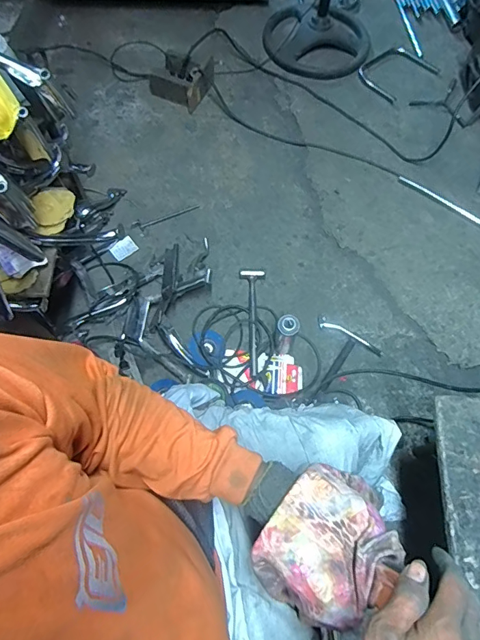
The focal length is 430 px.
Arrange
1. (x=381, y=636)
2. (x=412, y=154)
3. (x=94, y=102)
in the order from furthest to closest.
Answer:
(x=94, y=102) > (x=412, y=154) > (x=381, y=636)

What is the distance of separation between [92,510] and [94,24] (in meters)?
2.077

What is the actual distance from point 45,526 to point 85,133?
1.570 meters

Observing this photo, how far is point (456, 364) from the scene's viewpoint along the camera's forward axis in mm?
1182

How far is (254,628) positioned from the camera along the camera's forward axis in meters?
0.484

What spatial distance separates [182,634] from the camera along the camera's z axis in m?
0.352

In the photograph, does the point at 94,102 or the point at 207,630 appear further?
the point at 94,102

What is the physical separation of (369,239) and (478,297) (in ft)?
1.150

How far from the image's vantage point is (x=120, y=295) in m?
1.180

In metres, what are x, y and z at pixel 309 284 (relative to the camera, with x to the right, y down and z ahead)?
(0.207, -0.107, 1.290)

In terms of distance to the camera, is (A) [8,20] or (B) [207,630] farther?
(A) [8,20]

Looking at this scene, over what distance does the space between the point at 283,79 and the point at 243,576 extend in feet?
5.440

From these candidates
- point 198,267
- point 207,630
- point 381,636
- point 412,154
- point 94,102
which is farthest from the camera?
point 94,102

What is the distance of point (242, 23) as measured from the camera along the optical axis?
1.729 meters

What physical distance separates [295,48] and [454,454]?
1.567 m

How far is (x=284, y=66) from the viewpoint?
1655 millimetres

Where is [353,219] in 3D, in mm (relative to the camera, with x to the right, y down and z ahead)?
(356, -315, 1359)

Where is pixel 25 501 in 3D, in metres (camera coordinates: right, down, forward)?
(-0.117, 0.099, 0.236)

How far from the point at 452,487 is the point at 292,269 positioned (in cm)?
77.2

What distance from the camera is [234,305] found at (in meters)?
1.241

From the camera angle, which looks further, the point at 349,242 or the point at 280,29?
the point at 280,29

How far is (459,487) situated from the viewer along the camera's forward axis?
2.245 feet

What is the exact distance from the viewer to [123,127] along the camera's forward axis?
156.2 cm
